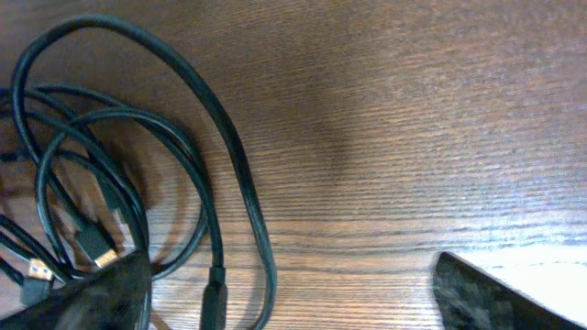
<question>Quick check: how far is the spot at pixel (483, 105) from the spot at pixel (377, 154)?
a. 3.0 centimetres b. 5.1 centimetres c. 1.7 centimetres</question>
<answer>b</answer>
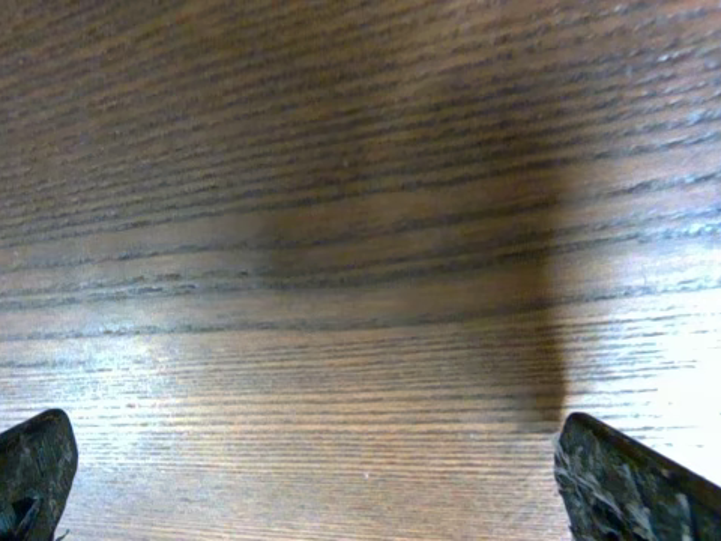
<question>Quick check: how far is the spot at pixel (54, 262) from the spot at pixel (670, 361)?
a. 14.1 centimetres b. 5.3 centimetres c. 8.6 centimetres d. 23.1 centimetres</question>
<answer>a</answer>
